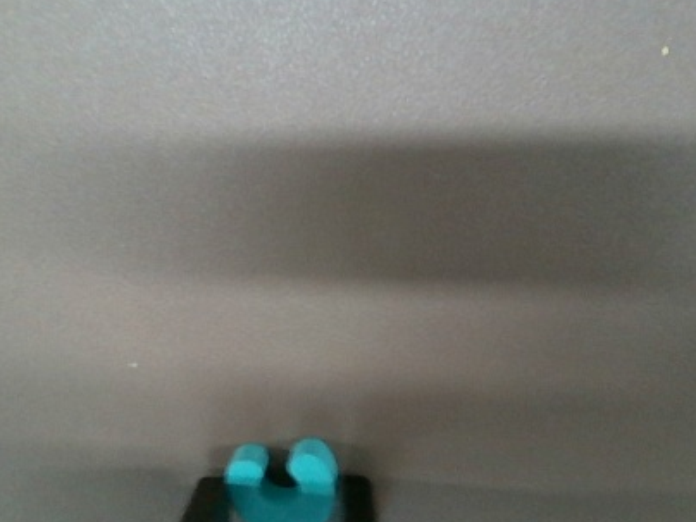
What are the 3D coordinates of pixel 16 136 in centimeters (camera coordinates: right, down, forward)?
(-7.1, -2.6, 13.9)

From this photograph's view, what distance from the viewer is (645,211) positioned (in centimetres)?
13.6

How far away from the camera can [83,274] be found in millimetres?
147

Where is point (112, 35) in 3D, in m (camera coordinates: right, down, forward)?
(-0.048, -0.046, 0.133)

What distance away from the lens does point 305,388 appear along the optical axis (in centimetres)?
15.1

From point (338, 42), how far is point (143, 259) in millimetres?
62

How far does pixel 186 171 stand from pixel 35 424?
74 mm

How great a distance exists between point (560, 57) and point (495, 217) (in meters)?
0.03

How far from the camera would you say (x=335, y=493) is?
15.5cm

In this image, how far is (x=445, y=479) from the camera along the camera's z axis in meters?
0.15

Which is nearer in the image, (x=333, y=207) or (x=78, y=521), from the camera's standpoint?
(x=333, y=207)

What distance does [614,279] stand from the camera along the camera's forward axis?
140 mm

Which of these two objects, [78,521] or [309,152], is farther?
[78,521]

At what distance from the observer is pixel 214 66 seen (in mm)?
133

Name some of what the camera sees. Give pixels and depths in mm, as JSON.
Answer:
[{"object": "teal letter", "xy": [281, 515], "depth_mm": 150}]

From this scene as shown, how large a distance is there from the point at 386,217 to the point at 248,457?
0.06 m

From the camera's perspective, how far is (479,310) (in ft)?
0.47
